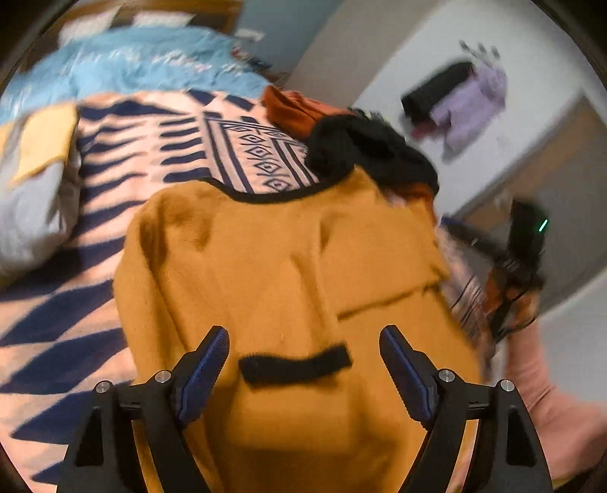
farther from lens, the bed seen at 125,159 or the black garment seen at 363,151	the black garment
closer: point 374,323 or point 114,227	point 114,227
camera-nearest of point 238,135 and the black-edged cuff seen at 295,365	the black-edged cuff seen at 295,365
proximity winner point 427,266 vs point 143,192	point 143,192
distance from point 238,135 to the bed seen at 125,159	16 cm
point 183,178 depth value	20 cm
